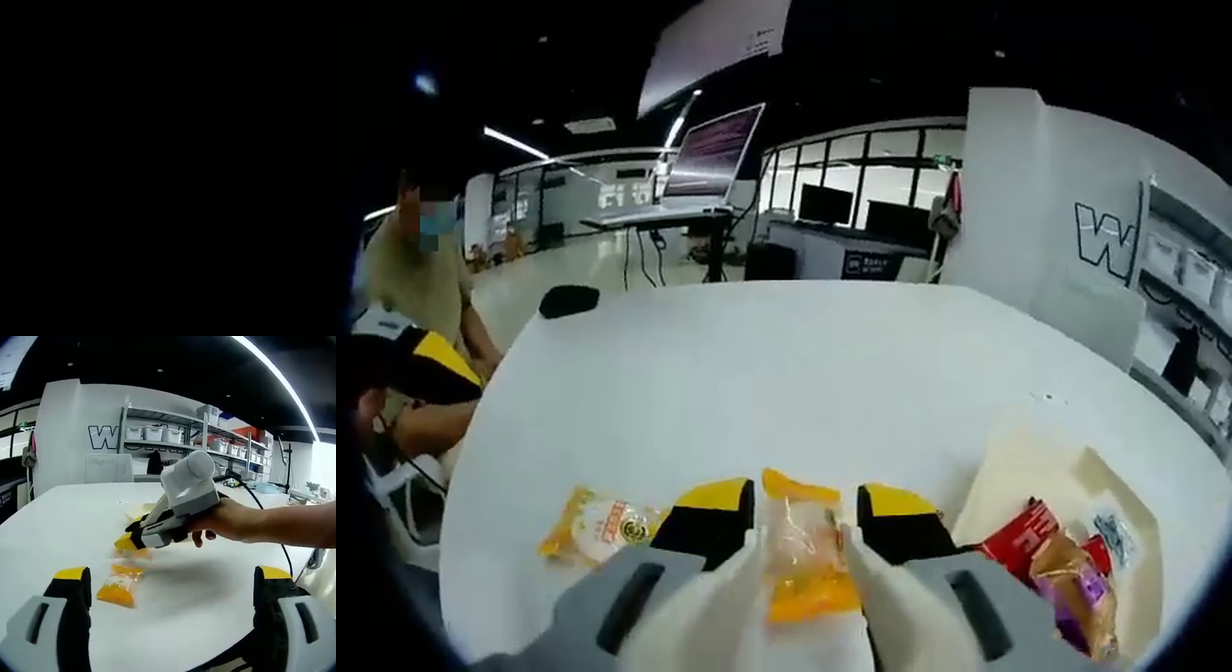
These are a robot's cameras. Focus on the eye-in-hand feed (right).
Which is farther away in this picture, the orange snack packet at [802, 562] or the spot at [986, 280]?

The spot at [986, 280] lies farther out.

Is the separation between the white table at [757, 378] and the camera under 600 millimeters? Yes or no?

yes

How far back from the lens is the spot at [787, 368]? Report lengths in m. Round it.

The camera is 0.28 meters from the spot at [787, 368].

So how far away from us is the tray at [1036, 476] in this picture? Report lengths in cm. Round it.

The tray at [1036, 476] sits about 16 centimeters away.

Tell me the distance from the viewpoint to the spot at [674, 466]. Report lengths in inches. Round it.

Depth: 6 inches.

